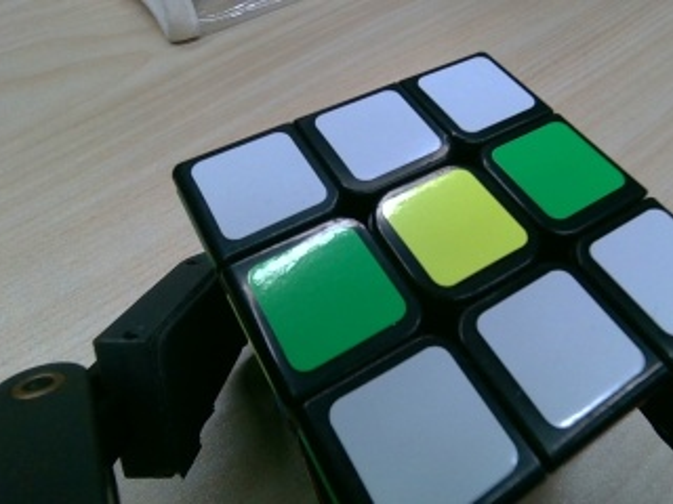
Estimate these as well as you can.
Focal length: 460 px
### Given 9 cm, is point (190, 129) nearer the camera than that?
no

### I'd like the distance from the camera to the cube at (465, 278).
Approximately 6.0 cm.

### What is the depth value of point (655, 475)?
Somewhere near 9.1 cm.

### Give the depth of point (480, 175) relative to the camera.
That's 6.9 cm.

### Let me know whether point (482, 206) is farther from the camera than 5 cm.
yes

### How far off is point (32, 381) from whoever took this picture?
It's roughly 6.4 cm from the lens.

